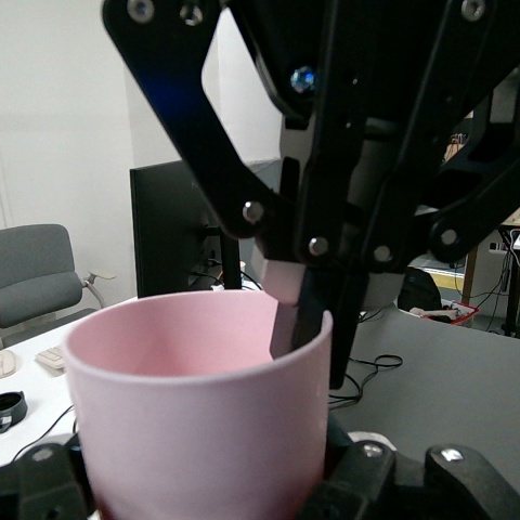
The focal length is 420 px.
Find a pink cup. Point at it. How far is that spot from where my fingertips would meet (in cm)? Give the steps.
Where the fingertips would meet: pixel (219, 423), depth ≈ 16.4 cm
Pink cup: pixel (200, 428), depth ≈ 8.4 cm
Forward = object depth - fingertip depth = 8.4 - 16.4 = -8.0 cm
Right of the fingertips ≈ 0.1 cm
Down from the fingertips ≈ -2.9 cm
Total distance = sqrt(forward^2 + right^2 + down^2) = sqrt((-8.0)^2 + 0.1^2 + (-2.9)^2) = 8.5 cm
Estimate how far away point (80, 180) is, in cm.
235.4
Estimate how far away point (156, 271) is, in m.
0.746
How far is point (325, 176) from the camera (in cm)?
9.8
